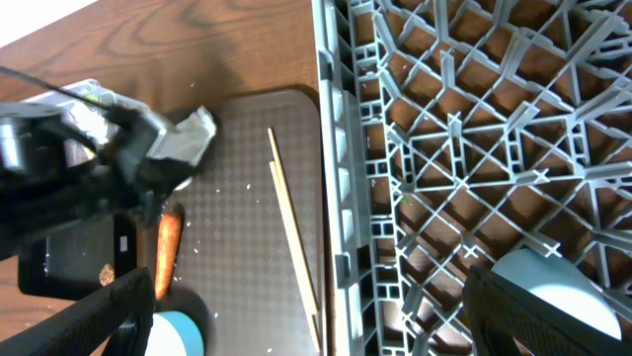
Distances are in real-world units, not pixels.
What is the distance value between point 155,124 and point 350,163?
0.215 metres

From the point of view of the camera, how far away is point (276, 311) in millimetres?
413

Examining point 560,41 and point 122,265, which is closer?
point 560,41

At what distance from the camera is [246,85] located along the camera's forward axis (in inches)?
17.94

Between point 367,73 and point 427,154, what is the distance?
0.111m

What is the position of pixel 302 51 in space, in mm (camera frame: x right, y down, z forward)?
(-14, -164, 421)

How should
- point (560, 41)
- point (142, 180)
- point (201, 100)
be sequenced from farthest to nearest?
point (201, 100) → point (142, 180) → point (560, 41)

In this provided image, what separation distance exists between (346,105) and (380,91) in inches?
2.16

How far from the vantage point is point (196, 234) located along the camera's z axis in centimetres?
47.4

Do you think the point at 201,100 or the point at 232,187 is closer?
the point at 232,187

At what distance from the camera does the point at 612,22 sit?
0.792ft

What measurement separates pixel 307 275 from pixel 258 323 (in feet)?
0.337

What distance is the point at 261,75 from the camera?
446 millimetres

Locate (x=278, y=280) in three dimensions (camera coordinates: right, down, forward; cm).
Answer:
(-4.4, 13.4, 41.3)

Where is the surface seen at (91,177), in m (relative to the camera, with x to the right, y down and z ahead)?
(-0.230, 0.001, 0.330)

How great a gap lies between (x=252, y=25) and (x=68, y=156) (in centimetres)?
28.9

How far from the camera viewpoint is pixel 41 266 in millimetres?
620

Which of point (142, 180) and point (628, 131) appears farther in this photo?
point (142, 180)

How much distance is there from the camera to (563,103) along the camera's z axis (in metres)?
0.286

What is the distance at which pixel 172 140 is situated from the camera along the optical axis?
0.380m

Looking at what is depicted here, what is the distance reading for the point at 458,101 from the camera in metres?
0.334

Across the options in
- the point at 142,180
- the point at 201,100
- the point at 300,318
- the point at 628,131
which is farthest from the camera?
the point at 201,100

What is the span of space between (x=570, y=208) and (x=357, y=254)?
0.648 ft
